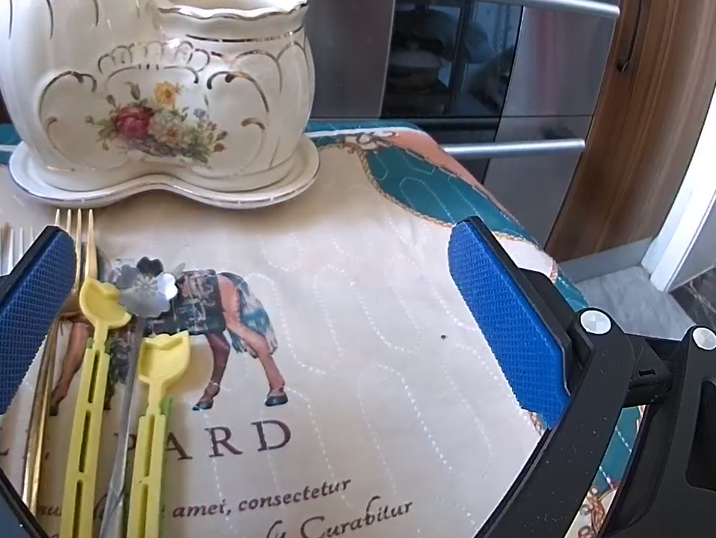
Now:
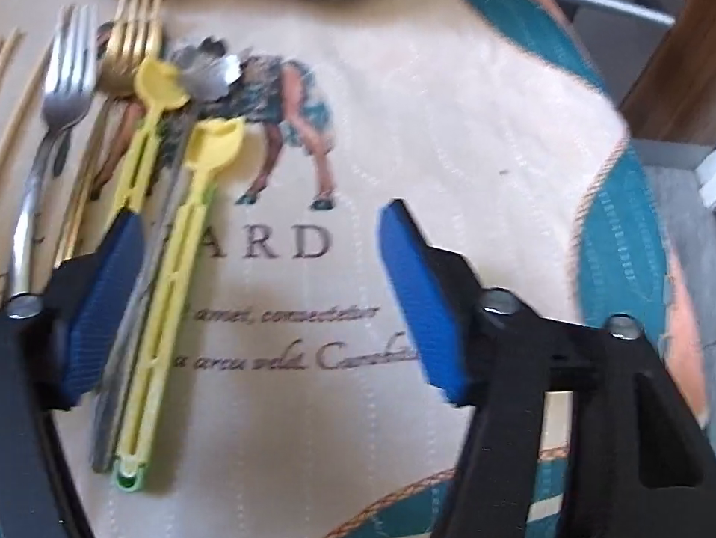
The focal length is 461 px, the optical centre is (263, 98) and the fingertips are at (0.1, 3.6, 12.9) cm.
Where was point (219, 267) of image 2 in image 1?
[187, 469]
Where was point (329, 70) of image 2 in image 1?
[262, 277]
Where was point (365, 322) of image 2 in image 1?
[340, 495]
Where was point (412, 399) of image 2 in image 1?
out of view
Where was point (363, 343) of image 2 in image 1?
[342, 512]
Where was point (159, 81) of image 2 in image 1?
[101, 301]
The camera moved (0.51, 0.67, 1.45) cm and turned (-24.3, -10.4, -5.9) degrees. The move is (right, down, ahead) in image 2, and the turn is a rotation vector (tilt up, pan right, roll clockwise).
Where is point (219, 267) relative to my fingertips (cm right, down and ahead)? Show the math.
In image 1: (187, 469)
Lens distortion: too large to triangulate
Estimated depth ~ 14.6 cm
Right of the camera ~ -1.5 cm
Down from the camera ~ 5.6 cm
From the fingertips = (right, down, depth) - fingertips = (-1.5, 5.6, 14.6) - (0.1, 3.6, 12.9) = (-1.6, 2.0, 1.7) cm
Would closing now pinch that exact spot? no
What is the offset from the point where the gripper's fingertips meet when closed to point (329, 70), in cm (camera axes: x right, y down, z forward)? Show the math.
In image 1: (262, 277)
Lens distortion: small
Corrected for the turn = (262, 277) rotated by (24.3, 10.4, 5.9) degrees = (337, 77)
Parallax in x = 337 - 329 = 8 px, too small to triangulate
Estimated depth ~ 20.9 cm
Right of the camera = (x - centre x) * depth / focal length = (329 - 263) * 20.9 / 461 = 3.0 cm
Down from the camera = (y - centre y) * depth / focal length = (70 - 98) * 20.9 / 461 = -1.3 cm
From the fingertips = (right, down, depth) - fingertips = (3.0, -1.3, 20.9) - (0.1, 3.6, 12.9) = (2.9, -4.9, 8.0) cm
Would closing now pinch that exact spot? no
